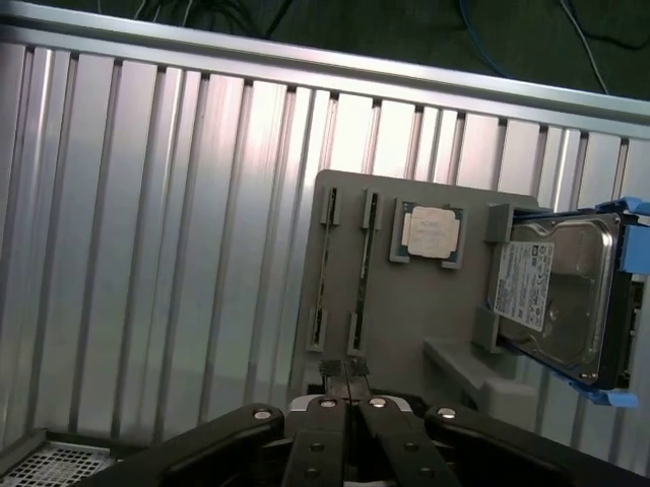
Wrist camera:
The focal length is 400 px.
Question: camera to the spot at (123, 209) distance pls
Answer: Close to 14.4 in.

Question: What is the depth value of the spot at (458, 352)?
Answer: Estimated at 13.4 in.

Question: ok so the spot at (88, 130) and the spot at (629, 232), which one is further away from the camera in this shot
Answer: The spot at (88, 130) is further away.

